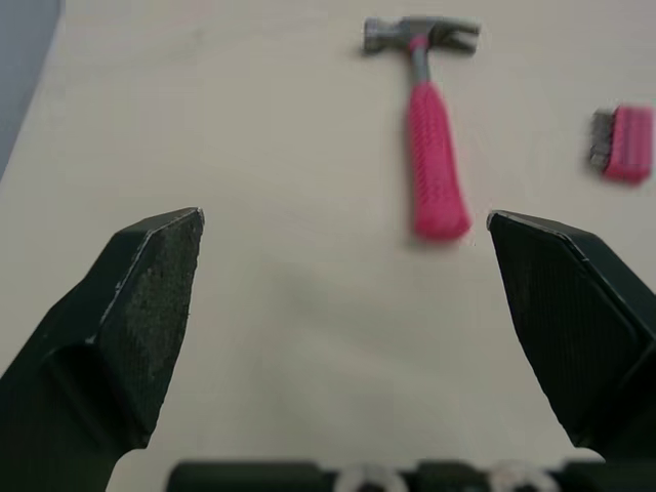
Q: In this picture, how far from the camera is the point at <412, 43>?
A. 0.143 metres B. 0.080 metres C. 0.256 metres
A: C
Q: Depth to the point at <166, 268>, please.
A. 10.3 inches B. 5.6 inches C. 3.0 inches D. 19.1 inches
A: C
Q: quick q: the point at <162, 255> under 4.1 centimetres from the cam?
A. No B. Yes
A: A
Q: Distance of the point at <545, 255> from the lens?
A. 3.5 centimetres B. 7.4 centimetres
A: B
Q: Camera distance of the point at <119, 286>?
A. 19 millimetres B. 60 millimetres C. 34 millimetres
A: B
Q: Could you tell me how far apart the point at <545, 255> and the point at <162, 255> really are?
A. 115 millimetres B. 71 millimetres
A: B
